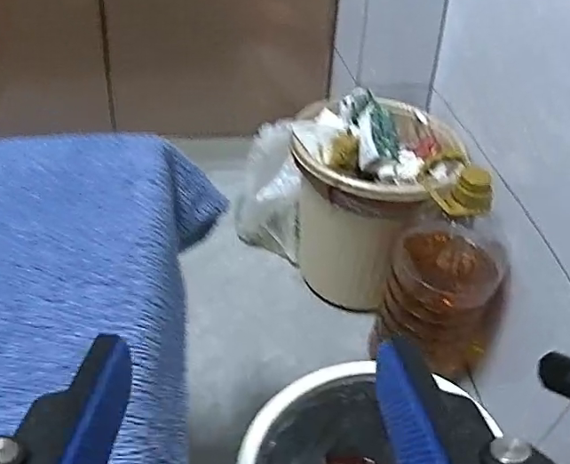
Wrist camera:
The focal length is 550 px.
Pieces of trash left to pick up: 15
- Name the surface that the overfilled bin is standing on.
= A grey floor
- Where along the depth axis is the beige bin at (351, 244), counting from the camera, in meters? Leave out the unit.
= 0.811
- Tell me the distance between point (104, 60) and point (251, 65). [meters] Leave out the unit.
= 0.297
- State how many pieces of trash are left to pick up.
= There are 15 pieces of trash left to pick up.
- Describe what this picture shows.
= A gripper with blue and black fingers is over a white-rimmed bin, with an overfilled beige bin, a large plastic bottle of amber liquid and a blue cloth-covered surface nearby.
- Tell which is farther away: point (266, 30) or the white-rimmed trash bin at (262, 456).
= point (266, 30)
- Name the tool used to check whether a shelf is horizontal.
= A spirit level
